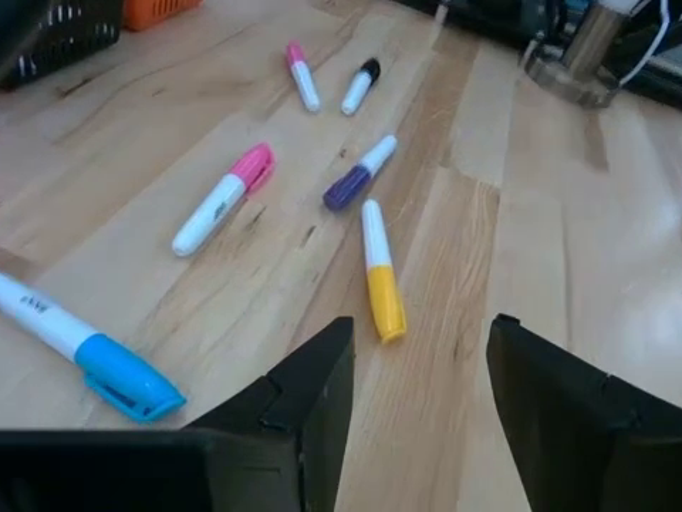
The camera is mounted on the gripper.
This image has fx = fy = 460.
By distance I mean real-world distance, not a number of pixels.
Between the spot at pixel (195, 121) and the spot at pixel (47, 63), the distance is 3 inches.
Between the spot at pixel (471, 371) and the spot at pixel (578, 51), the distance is 15 inches.
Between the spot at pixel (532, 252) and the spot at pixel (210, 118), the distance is 8 inches.
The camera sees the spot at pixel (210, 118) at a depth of 11 inches.
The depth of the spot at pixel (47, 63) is 11 inches.
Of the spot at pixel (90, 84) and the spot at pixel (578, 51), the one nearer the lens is the spot at pixel (90, 84).
